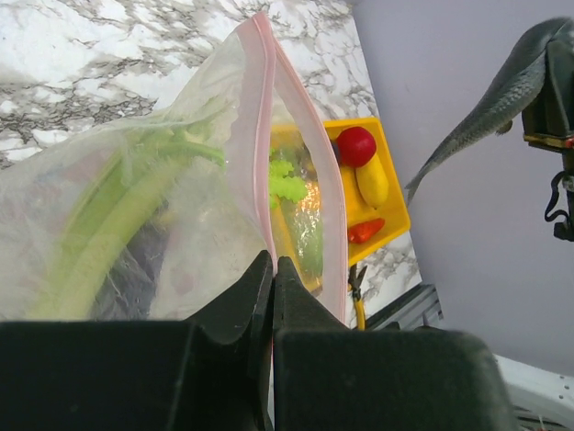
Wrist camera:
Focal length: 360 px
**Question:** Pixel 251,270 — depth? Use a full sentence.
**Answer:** From where the picture was taken, pixel 251,270 is about 12.1 cm away.

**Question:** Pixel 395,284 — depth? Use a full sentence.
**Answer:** From where the picture was taken, pixel 395,284 is about 79.6 cm away.

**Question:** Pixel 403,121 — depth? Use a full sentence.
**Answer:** From where the picture was taken, pixel 403,121 is about 88.6 cm away.

